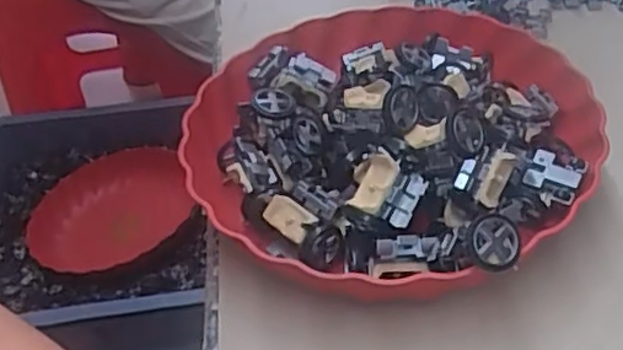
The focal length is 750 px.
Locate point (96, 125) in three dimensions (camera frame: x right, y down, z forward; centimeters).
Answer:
(-34.8, -8.2, 127.2)

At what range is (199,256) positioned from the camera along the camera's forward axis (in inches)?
42.95

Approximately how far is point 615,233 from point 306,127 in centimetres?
19.1

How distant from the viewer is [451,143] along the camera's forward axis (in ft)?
1.277

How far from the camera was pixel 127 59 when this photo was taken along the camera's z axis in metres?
1.908

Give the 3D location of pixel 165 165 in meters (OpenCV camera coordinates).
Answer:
(-0.226, -0.017, 1.212)

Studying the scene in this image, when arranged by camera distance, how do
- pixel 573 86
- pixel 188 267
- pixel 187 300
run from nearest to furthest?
1. pixel 573 86
2. pixel 187 300
3. pixel 188 267

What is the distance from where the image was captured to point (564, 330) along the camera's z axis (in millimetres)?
380

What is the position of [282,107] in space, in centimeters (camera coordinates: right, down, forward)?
(-1.7, -4.2, 46.5)

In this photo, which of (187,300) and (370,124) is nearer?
(370,124)

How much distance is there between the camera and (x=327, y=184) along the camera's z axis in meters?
0.439

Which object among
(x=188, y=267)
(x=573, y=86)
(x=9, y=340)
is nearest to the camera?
(x=9, y=340)

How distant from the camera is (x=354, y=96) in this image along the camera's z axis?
42.9 cm

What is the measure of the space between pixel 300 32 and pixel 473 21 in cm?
12.5

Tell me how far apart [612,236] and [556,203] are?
0.044 m

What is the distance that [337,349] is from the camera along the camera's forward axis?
0.391 metres

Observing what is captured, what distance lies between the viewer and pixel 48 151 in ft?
4.243

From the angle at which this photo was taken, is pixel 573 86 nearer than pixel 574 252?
No

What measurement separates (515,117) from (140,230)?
0.831 meters

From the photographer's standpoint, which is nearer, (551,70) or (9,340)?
(9,340)

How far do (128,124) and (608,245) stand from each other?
968 millimetres

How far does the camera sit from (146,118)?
1242 millimetres

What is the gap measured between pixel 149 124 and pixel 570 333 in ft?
3.158
